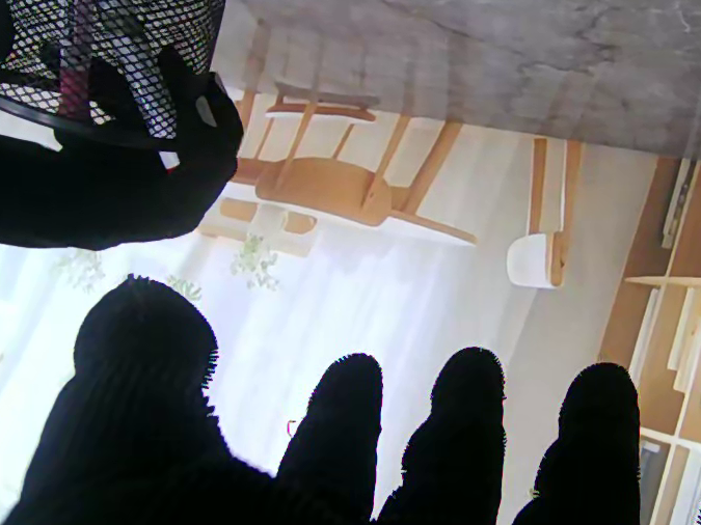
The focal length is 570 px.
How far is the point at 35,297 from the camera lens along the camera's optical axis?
2.532 feet

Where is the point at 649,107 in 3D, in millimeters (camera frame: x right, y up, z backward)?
(198, 103, -352)

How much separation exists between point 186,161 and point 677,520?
1.279 ft

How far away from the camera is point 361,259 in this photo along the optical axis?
0.54 m

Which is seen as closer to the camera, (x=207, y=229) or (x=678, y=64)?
(x=678, y=64)

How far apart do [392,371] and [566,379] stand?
0.15 meters

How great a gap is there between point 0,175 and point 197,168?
0.243ft

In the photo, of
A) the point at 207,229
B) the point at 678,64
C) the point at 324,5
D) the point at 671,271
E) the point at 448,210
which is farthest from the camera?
the point at 207,229

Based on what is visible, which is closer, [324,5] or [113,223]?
[113,223]

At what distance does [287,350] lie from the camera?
55.0cm

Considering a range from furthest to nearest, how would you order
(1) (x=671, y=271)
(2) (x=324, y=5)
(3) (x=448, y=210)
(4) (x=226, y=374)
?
(4) (x=226, y=374) > (3) (x=448, y=210) > (1) (x=671, y=271) > (2) (x=324, y=5)

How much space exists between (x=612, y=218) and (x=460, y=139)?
16.4cm

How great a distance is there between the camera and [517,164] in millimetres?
505

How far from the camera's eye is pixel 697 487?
364 mm

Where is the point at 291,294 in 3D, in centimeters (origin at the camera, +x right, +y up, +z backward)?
(-5.5, -3.1, -56.7)

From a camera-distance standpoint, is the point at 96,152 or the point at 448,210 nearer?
the point at 96,152

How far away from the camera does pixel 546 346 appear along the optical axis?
0.44 meters

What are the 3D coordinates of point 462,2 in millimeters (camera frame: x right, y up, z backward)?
(59, 136, -294)

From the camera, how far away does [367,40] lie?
0.40 m

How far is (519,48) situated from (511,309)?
22.0cm

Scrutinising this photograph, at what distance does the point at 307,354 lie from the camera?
53.7 cm

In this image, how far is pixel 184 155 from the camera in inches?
10.57

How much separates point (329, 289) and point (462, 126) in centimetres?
20.3
